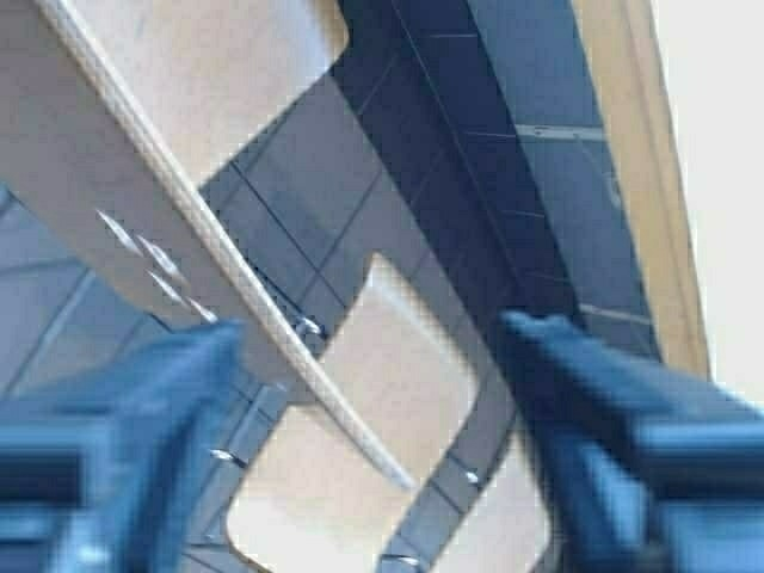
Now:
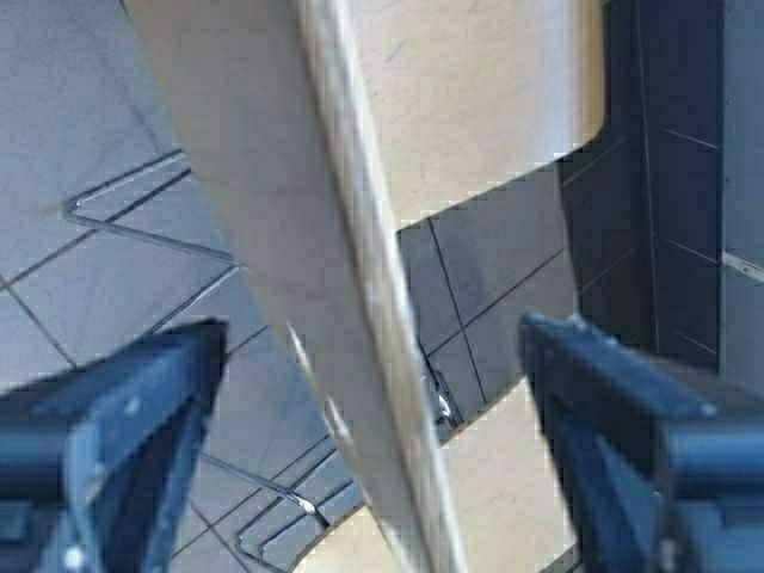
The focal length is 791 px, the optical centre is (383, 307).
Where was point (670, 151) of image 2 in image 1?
[438, 52]
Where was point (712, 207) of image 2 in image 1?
[491, 89]
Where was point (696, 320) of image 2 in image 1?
[518, 195]
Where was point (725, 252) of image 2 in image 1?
[517, 124]
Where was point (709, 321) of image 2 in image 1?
[529, 191]
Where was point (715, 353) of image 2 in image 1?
[543, 216]
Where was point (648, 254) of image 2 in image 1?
[457, 152]
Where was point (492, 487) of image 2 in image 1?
[383, 384]
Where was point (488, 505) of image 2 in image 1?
[386, 401]
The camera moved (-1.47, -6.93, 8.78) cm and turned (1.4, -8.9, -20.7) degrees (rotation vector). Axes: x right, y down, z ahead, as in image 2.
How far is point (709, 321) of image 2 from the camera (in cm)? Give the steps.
In image 1: (529, 191)
Lens distortion: small
With the camera's turn undone = (529, 191) rotated by (-1.4, 8.9, 20.7) degrees = (688, 290)
Parallax in y = 290 - 321 = -31 px
Pixels from centre = 290 - 307 = -17 px
Depth = (focal length * move down - pixels from centre * move ahead) / parallax = (791 * (-6.93) - (-17) * 8.78) / (-31) = (-5481.63 - (-149.26)) / (-31) = -5332.37 / (-31) = 172.0 cm
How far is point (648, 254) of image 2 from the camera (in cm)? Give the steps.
In image 1: (457, 152)
Lens distortion: small
With the camera's turn undone = (457, 152) rotated by (-1.4, 8.9, 20.7) degrees = (629, 226)
Parallax in y = 226 - 254 = -28 px
Pixels from centre = 226 - 307 = -81 px
Depth = (focal length * move down - pixels from centre * move ahead) / parallax = (791 * (-6.93) - (-81) * 8.78) / (-28) = (-5481.63 - (-711.18)) / (-28) = -4770.45 / (-28) = 170.4 cm
